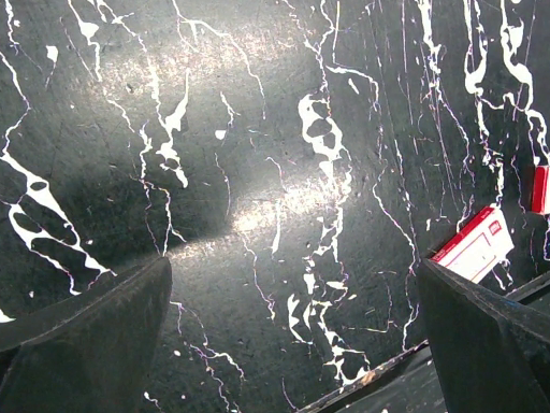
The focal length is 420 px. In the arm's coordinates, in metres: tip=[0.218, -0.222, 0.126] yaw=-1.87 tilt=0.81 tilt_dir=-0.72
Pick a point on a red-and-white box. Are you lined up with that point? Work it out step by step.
Red-and-white box: at (481, 244)
Spot straight below the gripper: (220, 223)
Error right in the picture ~ 0.193 m
Error up in the picture ~ -0.026 m
Picture right, in the arm's axes = (cos(yaw), sin(yaw)) = (cos(-1.87), sin(-1.87)) = (-0.295, -0.956)
Picture up, in the arm's axes = (-sin(yaw), cos(yaw)) = (0.956, -0.295)
Move = error right * picture right + error up * picture up = 0.193 * (-0.295, -0.956) + (-0.026) * (0.956, -0.295) = (-0.082, -0.177) m
Goal = tip + move = (0.218, -0.222) + (-0.082, -0.177) = (0.136, -0.399) m
Length of the move = sqrt((-0.082)**2 + (-0.177)**2) = 0.195 m
Lined up (within 0.02 m)? 0.195 >= 0.02, so no
